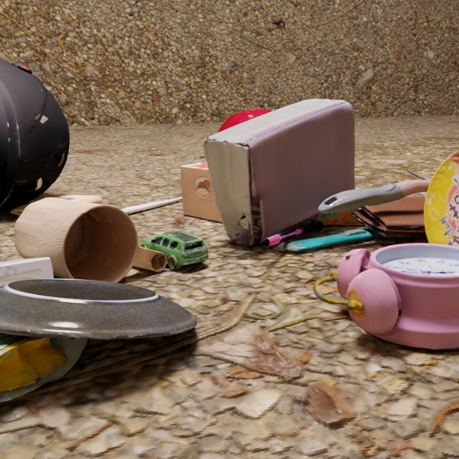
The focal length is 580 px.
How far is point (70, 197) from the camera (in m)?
0.90
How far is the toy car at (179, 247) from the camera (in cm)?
66.1
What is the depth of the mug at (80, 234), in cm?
61.7
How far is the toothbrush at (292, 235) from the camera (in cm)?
72.7
